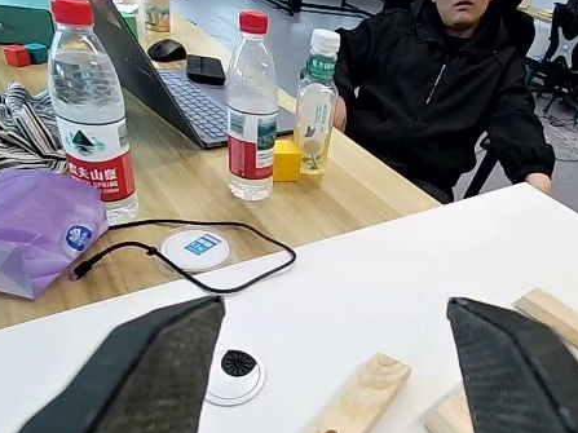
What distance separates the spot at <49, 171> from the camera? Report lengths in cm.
43.4 cm

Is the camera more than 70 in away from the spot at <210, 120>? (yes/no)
no

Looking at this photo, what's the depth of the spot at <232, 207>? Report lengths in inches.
22.2 in

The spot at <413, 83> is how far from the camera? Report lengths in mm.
1109 mm

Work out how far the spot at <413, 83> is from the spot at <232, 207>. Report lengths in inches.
30.5 in

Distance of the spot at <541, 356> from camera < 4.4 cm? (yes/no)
no

